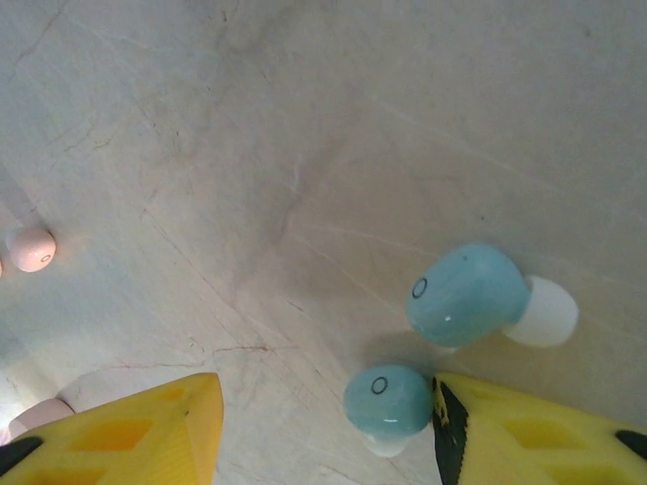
which one closer to camera, the surface at x=203, y=370 or the surface at x=432, y=434? -> The surface at x=432, y=434
How far is the surface at x=516, y=352 from where the picture was taken, in centimetres? -> 7.9 cm
How far does the camera sit from the surface at x=504, y=222, in centimetres? -> 7.1 cm
Is the camera more than 16 cm away from the surface at x=276, y=94? -> No
Is the surface at x=185, y=108 nearer the camera than the surface at x=441, y=301, or is it the reverse? -> The surface at x=441, y=301
Compute the norm of the vector from the surface at x=516, y=352 to the surface at x=185, y=108. I need it in centimetres. -> 9.5 cm
